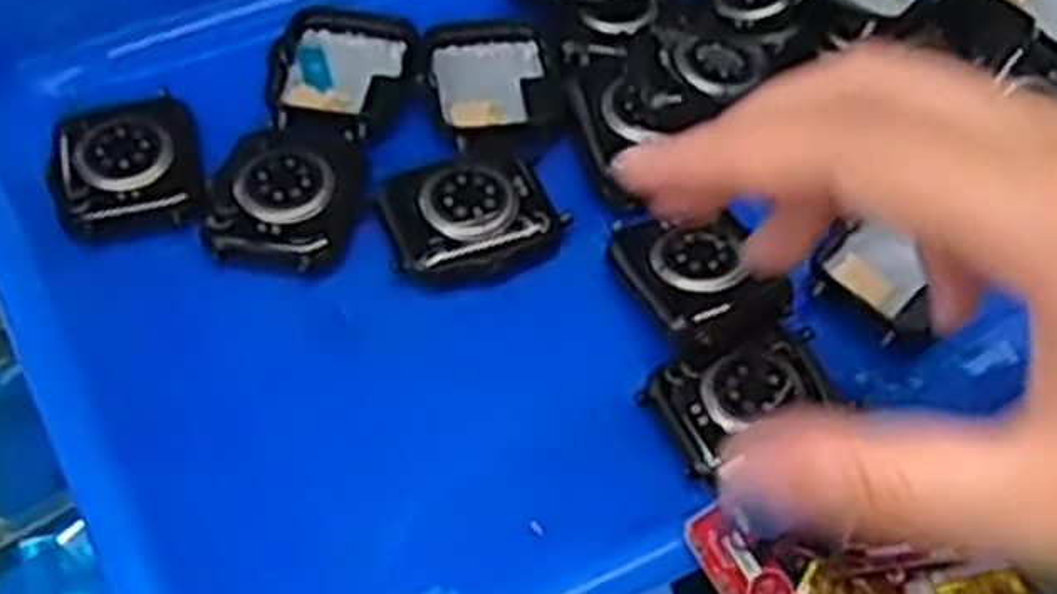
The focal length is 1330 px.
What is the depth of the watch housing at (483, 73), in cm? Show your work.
Edges: (423, 82), (558, 82)
Actual size ≈ 3.7 cm
Size in pixels = 558 - 423 = 135 px
Depth = focal length × actual size / size in pixels = 1330 × 3.7 / 135 = 36.5 cm
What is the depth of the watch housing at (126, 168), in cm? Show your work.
Edges: (47, 185), (201, 154)
Actual size ≈ 4.0 cm
Size in pixels = √((201 - 47)² + (185 - 154)²) = 157 px
Depth = focal length × actual size / size in pixels = 1330 × 4.0 / 157 = 33.9 cm
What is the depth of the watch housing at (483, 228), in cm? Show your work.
Edges: (390, 245), (547, 194)
Actual size ≈ 4.2 cm
Size in pixels = √((547 - 390)² + (245 - 194)²) = 165 px
Depth = focal length × actual size / size in pixels = 1330 × 4.2 / 165 = 33.9 cm
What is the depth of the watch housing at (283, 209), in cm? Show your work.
Edges: (207, 200), (365, 200)
Actual size ≈ 4.0 cm
Size in pixels = 365 - 207 = 158 px
Depth = focal length × actual size / size in pixels = 1330 × 4.0 / 158 = 33.7 cm
